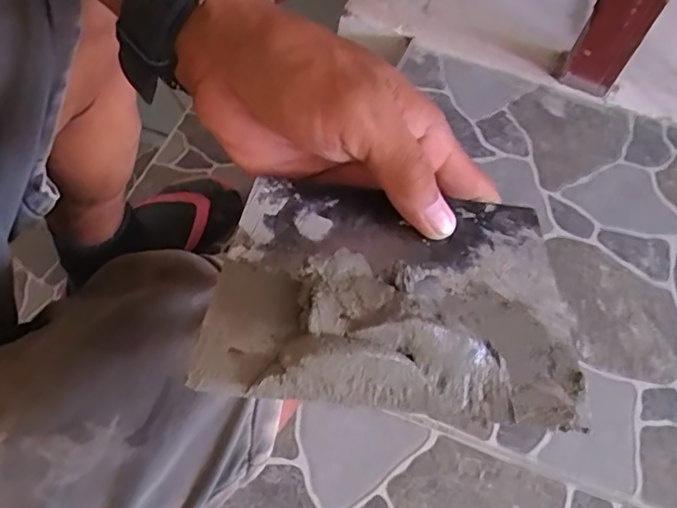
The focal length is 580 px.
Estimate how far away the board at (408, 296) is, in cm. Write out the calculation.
Endpoints: (199, 332), (584, 378)
True size: about 14.7 cm
Apparent size = sqrt((584 - 199)^2 + (378 - 332)^2) = 388 px
Distance = focal length * true size / apparent size = 580 * 14.7 / 388 = 22.0 cm
